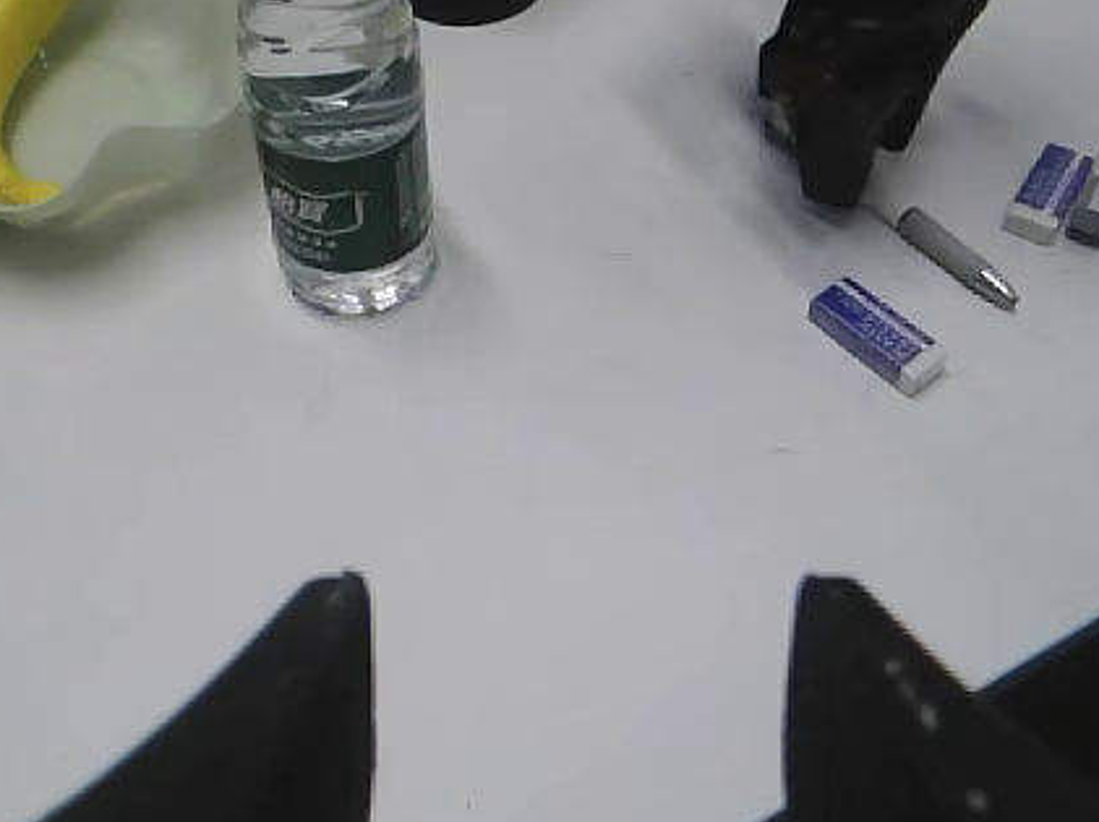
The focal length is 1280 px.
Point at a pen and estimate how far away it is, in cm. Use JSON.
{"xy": [909, 225], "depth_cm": 50.6}
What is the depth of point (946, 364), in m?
0.467
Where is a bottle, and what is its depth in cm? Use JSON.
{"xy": [330, 50], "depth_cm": 39.5}
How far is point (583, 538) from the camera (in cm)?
41.4
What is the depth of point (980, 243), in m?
0.508
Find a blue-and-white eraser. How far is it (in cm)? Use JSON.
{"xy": [847, 311], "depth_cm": 46.7}
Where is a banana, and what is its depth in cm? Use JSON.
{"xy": [16, 3], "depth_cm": 53.4}
